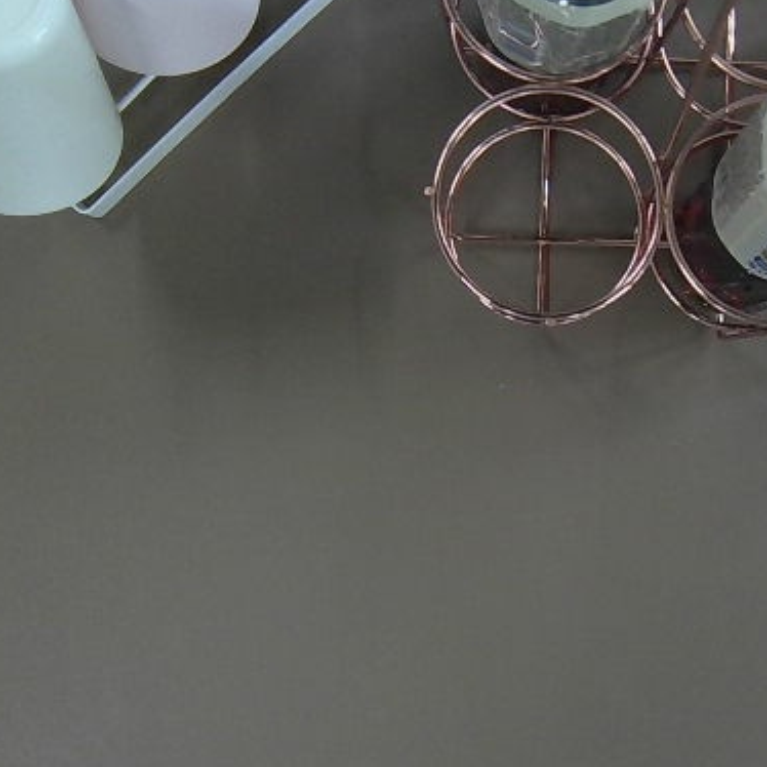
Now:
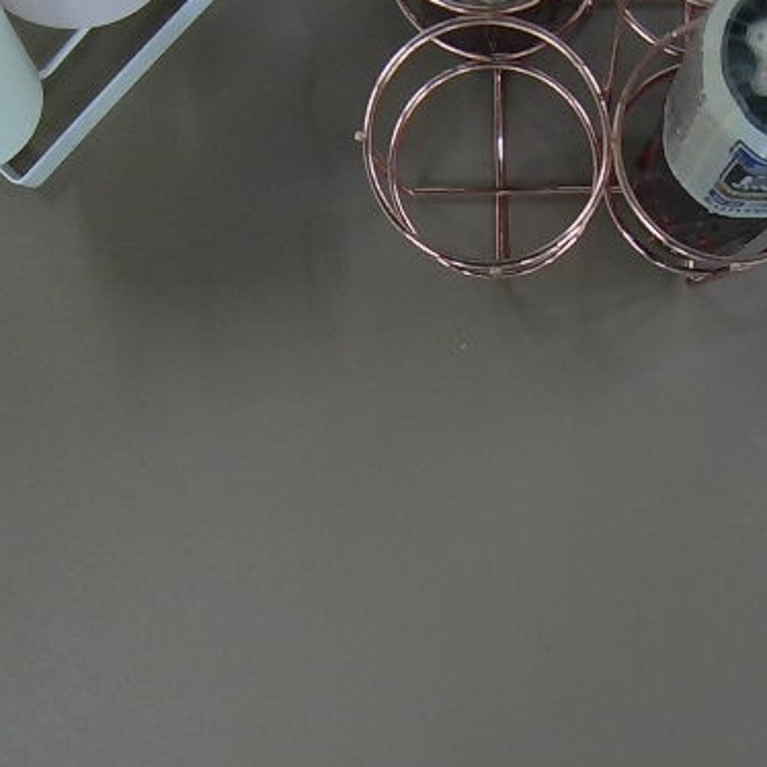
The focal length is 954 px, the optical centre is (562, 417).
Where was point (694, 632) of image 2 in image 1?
[710, 671]
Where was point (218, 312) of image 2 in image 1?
[268, 344]
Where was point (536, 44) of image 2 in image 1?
[590, 109]
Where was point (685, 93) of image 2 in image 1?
[740, 168]
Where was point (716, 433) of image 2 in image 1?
[739, 480]
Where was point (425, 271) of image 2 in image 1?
[468, 313]
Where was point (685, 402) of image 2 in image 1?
[711, 449]
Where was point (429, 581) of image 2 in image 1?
[457, 610]
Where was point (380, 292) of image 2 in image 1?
[424, 331]
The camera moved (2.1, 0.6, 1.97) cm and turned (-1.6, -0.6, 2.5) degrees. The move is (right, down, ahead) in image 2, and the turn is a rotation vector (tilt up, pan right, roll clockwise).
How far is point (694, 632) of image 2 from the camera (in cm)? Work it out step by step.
In image 1: (710, 671)
Lens distortion: small
Without the rotation = (710, 671) rotated by (1.6, 0.6, -2.5) degrees = (729, 636)
Parallax in x = 729 - 694 = 35 px
Pixels from centre = 729 - 562 = 167 px
Depth = (focal length × move right - pixels from centre × move ahead) / parallax = (954 × 2.1 - 167 × 1.97) / 35 = (2003.4 - 328.99) / 35 = 1674.41 / 35 = 47.8 cm
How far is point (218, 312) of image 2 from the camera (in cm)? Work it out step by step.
In image 1: (268, 344)
Lens distortion: small
Without the rotation = (268, 344) rotated by (1.6, 0.6, -2.5) degrees = (275, 330)
Parallax in x = 275 - 218 = 57 px
Pixels from centre = 275 - 562 = -287 px
Depth = (focal length × move right - pixels from centre × move ahead) / parallax = (954 × 2.1 - (-287) × 1.97) / 57 = (2003.4 - (-565.39)) / 57 = 2568.79 / 57 = 45.1 cm
